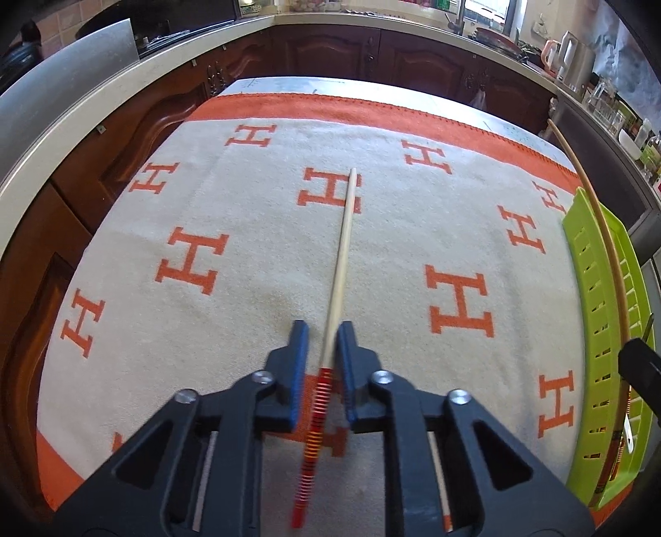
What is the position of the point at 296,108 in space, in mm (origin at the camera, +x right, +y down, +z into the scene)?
(-32, -177, 260)

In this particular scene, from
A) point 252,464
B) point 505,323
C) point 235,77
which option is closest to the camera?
point 252,464

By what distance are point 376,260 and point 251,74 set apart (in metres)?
0.704

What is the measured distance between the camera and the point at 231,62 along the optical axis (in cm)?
44.0

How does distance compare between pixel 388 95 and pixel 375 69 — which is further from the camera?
pixel 375 69

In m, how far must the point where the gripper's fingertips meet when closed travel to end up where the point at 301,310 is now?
0.015

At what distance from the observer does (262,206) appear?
0.569 ft

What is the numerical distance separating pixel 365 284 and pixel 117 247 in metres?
0.187

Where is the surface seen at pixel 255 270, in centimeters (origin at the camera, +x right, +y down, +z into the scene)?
(-4.0, 0.6, 14.6)

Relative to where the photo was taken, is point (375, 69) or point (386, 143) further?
point (375, 69)

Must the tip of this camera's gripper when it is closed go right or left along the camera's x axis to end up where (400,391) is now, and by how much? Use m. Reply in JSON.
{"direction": "right", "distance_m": 0.025}

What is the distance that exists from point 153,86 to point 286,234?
1.114 ft

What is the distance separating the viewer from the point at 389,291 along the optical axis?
0.141m

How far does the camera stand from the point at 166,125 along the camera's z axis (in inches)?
12.67

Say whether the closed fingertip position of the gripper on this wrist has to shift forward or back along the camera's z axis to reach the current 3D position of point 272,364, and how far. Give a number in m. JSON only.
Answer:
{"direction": "back", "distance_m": 0.040}

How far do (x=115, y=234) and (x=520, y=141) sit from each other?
21.28 inches

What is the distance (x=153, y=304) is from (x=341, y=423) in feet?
0.418

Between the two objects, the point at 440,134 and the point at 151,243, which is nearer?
the point at 151,243

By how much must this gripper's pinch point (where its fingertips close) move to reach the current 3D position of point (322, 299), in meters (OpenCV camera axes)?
(-0.001, -0.014, 0.008)

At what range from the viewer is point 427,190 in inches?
7.46

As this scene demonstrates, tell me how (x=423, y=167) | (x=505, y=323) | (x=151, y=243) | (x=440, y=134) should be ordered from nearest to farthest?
1. (x=505, y=323)
2. (x=151, y=243)
3. (x=423, y=167)
4. (x=440, y=134)

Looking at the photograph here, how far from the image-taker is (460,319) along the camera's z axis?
133 mm

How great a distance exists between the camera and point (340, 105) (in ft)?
0.875

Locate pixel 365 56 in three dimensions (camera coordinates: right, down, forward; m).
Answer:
(0.138, -0.668, 0.632)

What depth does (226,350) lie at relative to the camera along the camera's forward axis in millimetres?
121

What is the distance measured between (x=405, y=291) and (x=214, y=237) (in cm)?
12.5

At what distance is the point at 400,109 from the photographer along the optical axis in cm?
27.2
